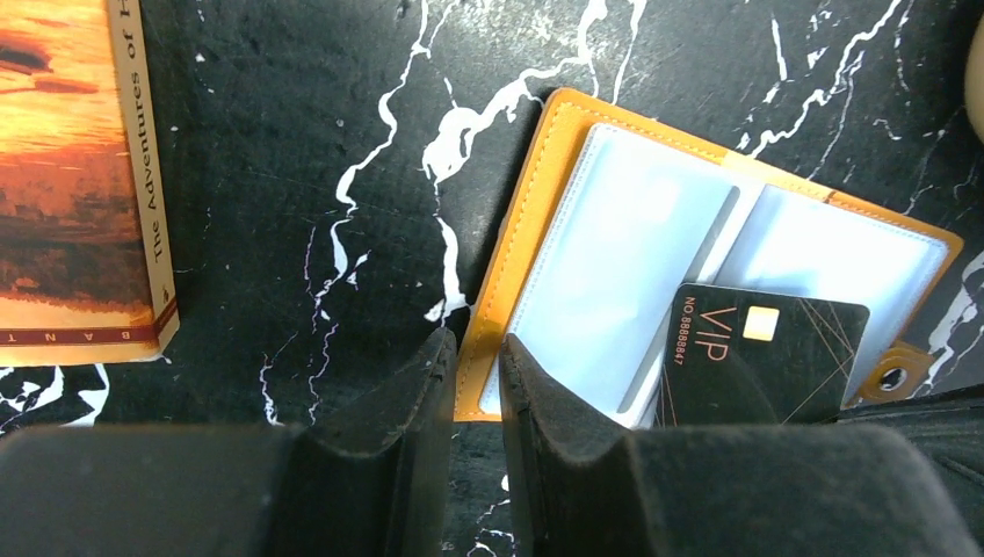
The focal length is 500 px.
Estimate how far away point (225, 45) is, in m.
0.11
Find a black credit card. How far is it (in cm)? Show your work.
Location: (760, 347)
Edge pixels: (664, 352), (847, 376)
Span in the image = √((847 − 664)² + (376 − 352)²) = 185 px
Actual span ≈ 5.4 cm
Distance from the camera = focal length × actual span ÷ span in the image = 500 × 5.4 ÷ 185 = 14.6 cm
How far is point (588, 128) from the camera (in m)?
0.14
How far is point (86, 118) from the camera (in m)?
0.10
